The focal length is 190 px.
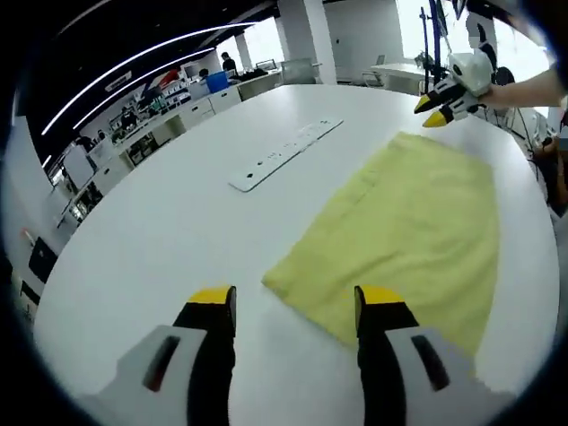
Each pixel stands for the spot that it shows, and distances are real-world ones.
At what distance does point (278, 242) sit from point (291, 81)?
2829 mm

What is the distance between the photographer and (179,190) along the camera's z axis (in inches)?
13.21

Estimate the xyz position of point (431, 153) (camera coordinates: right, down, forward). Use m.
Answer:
(0.257, -0.103, 0.246)

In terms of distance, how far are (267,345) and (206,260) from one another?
0.398 feet

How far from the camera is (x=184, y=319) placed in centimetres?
7.0

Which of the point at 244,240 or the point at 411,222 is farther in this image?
the point at 244,240

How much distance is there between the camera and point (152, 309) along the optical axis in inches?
6.62

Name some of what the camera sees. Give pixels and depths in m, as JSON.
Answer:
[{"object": "long white strip", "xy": [285, 155], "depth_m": 0.325}, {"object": "worktop", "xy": [159, 239], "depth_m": 0.251}]

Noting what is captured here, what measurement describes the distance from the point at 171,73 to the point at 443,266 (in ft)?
24.113

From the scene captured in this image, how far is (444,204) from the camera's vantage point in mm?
177

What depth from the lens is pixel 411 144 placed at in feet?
0.887

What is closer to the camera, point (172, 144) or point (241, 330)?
point (241, 330)

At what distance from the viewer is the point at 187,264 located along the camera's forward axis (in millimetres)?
208

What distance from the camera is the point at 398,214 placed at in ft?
0.609

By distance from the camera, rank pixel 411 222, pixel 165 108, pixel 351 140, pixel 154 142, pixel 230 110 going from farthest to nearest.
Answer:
1. pixel 165 108
2. pixel 154 142
3. pixel 230 110
4. pixel 351 140
5. pixel 411 222

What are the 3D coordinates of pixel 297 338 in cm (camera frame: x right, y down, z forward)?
(1.0, 10.4, 13.2)

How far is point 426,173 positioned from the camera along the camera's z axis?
218 millimetres

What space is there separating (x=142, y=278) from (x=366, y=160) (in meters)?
0.386
